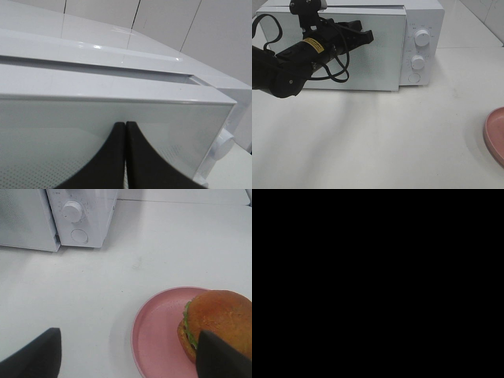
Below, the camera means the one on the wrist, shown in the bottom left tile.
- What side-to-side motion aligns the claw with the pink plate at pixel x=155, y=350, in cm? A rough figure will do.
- 4 cm to the right
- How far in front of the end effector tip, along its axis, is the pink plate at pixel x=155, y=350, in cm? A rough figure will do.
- 20 cm
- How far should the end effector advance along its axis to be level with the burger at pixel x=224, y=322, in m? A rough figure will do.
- 0.15 m
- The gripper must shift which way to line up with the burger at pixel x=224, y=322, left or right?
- right
